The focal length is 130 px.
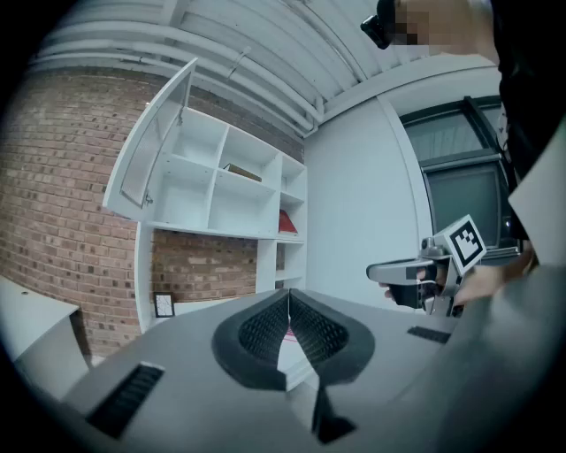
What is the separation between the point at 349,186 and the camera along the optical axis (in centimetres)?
111.1

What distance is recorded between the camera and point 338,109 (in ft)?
3.67

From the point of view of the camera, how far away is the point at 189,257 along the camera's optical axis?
724 millimetres

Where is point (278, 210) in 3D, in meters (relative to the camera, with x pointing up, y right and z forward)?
(0.097, -0.047, 0.853)

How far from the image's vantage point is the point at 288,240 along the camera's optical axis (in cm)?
87.7

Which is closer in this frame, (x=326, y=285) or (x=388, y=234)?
(x=388, y=234)

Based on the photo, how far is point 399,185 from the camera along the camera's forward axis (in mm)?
809

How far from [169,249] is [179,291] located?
273mm

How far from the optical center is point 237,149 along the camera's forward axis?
0.86 metres

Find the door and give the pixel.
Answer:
[151, 146]

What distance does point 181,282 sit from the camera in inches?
26.39

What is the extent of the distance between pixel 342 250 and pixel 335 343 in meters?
1.14

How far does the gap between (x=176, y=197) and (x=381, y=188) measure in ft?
4.69

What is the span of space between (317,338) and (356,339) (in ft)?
0.12

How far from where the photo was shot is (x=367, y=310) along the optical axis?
6.4 centimetres

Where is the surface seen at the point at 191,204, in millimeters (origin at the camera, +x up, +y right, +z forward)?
(123, -568, 707)

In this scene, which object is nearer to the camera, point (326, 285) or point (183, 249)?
point (183, 249)

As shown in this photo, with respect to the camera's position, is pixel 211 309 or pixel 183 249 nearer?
pixel 211 309
